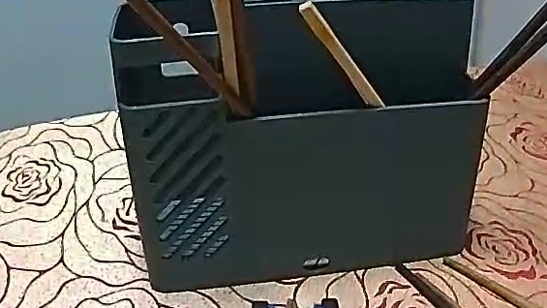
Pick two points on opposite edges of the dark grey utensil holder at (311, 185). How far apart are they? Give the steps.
Physical size: about 20.3 cm
Edges: (126, 151), (487, 109)
Size in pixels = sqrt((487 - 126)^2 + (151 - 109)^2) = 363 px
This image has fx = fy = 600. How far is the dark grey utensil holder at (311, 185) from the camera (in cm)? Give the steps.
Depth = focal length * physical size / size in pixels = 600 * 20.3 / 363 = 33.6 cm
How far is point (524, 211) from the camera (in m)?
0.43
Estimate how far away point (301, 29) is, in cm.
33.2
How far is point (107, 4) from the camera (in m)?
1.08
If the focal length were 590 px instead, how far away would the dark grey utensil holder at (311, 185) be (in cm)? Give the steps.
Depth = focal length * physical size / size in pixels = 590 * 20.3 / 363 = 33.0 cm
